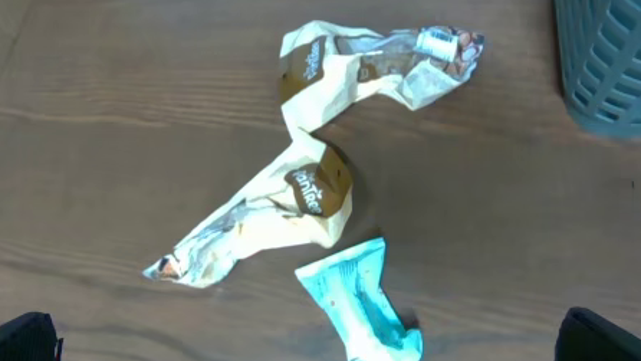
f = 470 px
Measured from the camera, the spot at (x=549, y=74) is 493 millimetres away.
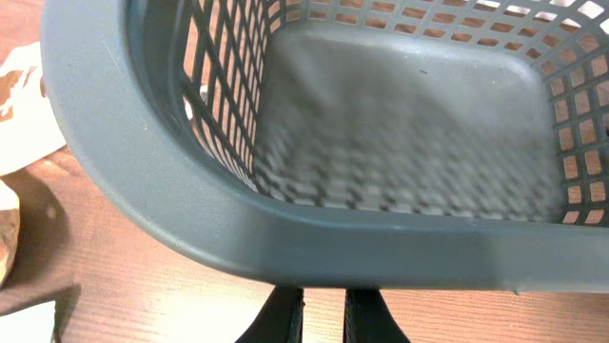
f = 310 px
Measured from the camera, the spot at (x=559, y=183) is 369 millimetres away.
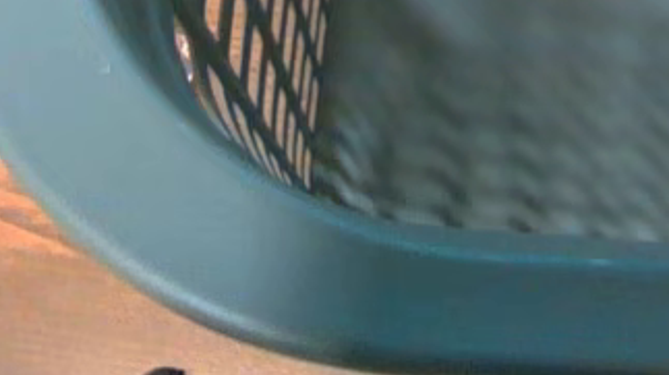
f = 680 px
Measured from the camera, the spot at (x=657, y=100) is 350 millimetres away.
